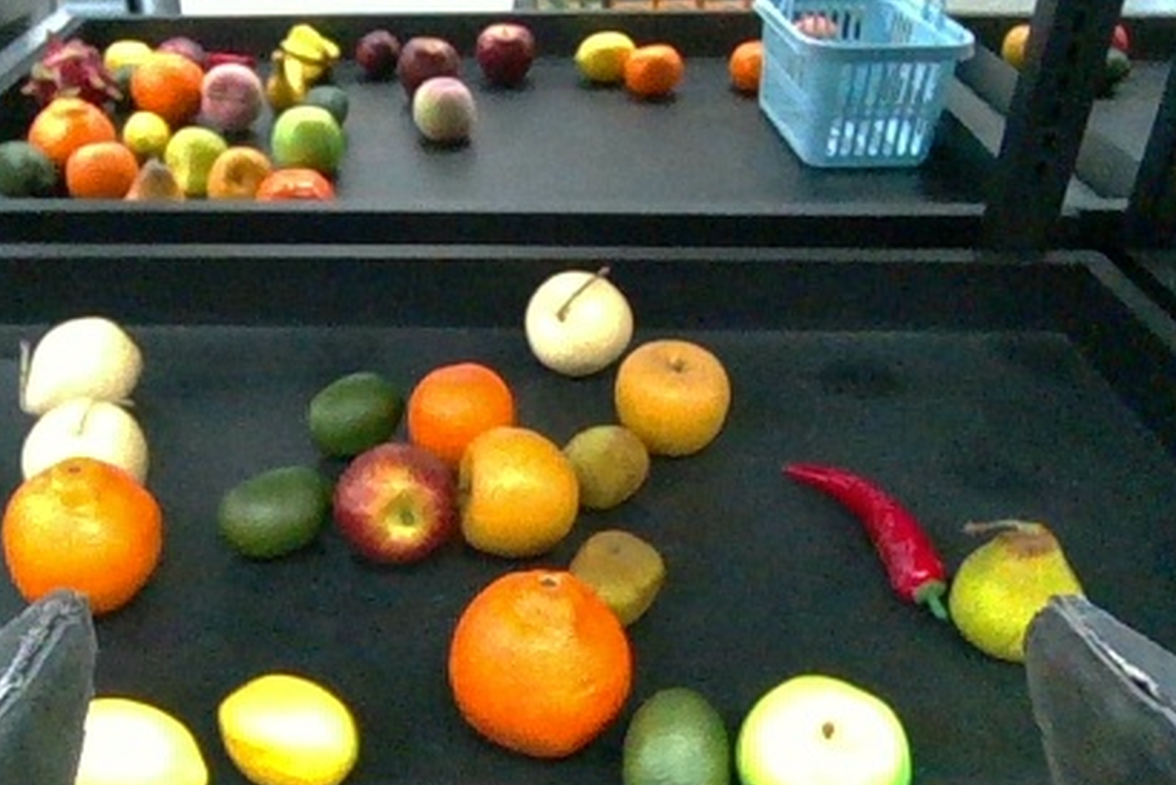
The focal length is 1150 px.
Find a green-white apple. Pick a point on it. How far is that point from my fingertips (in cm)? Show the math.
Where the fingertips would meet: at (548, 636), depth ≈ 10.0 cm
Green-white apple: at (823, 751), depth ≈ 54.3 cm
Forward = object depth − fingertip depth = 54.3 − 10.0 = 44.3 cm
Right of the fingertips ≈ 16.6 cm
Down from the fingertips ≈ 15.5 cm
Straight-line distance = √(forward² + right² + down²) = √(44.3² + 16.6² + 15.5²) = 49.8 cm
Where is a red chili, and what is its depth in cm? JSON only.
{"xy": [907, 553], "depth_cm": 72.0}
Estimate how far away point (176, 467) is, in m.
0.85
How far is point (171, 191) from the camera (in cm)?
123.2
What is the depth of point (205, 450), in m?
0.87
